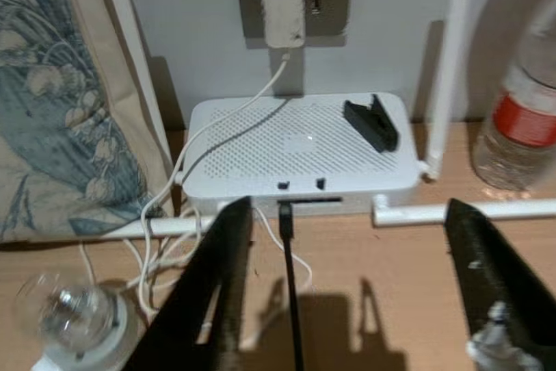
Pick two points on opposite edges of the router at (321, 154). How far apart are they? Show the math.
Real size ≈ 19.6 cm
Opposite edges: (185, 160), (415, 150)
Size in pixels = √((415 − 185)² + (160 − 150)²) = 230 px
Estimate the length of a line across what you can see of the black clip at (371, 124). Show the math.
Real size ≈ 2.9 cm
Opposite edges: (359, 132), (388, 115)
Size in pixels = √((388 − 359)² + (132 − 115)²) = 34 px
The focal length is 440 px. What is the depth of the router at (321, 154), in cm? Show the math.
Depth = focal length × real size ÷ size in pixels = 440 × 19.6 ÷ 230 = 37.5 cm
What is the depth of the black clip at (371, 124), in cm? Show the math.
Depth = focal length × real size ÷ size in pixels = 440 × 2.9 ÷ 34 = 37.5 cm
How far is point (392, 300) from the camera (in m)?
0.338
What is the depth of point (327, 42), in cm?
37.4
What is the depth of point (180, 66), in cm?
38.3
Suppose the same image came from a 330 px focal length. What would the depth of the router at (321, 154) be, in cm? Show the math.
Depth = focal length × real size ÷ size in pixels = 330 × 19.6 ÷ 230 = 28.1 cm
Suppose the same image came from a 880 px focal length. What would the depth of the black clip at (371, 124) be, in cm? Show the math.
Depth = focal length × real size ÷ size in pixels = 880 × 2.9 ÷ 34 = 75.1 cm
